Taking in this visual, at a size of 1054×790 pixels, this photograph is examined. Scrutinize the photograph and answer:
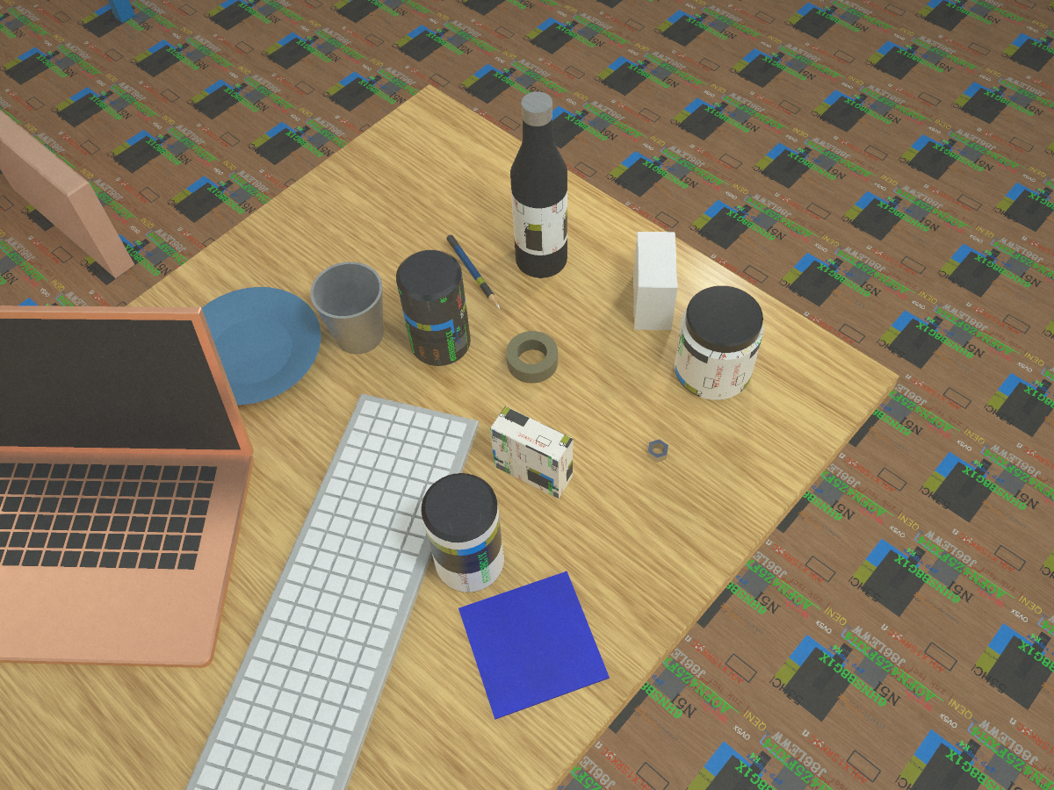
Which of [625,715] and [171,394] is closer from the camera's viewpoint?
[171,394]

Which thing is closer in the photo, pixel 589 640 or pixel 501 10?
pixel 589 640

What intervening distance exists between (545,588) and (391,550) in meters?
0.15

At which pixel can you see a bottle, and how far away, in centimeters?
(539, 193), 103.9 centimeters

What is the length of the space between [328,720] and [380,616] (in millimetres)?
101

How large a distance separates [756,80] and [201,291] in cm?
176.1

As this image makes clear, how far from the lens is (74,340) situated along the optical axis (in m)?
0.91

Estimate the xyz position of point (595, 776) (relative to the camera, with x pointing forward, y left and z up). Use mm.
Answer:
(1622, -109, -613)

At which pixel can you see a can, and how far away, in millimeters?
[434, 306], 1002 millimeters

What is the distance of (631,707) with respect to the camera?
1678 millimetres

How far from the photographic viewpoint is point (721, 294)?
3.309 ft

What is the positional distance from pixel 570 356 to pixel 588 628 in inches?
12.07

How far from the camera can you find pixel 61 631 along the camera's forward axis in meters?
0.93

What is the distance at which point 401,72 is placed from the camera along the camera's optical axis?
2.55m

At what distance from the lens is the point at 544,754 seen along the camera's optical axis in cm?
87.1

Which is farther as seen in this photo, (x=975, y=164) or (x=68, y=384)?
(x=975, y=164)

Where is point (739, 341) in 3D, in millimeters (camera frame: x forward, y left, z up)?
(977, -206, 51)

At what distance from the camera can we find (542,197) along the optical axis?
1.04 meters

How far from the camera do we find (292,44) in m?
2.62
